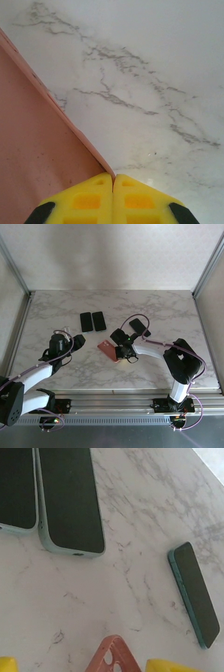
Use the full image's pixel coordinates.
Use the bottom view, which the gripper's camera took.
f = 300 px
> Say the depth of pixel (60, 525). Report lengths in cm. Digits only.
24.6
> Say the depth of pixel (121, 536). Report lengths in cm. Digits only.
33.4
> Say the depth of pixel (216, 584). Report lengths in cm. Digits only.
52.7
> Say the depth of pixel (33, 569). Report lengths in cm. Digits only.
22.2
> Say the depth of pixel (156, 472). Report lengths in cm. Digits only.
46.3
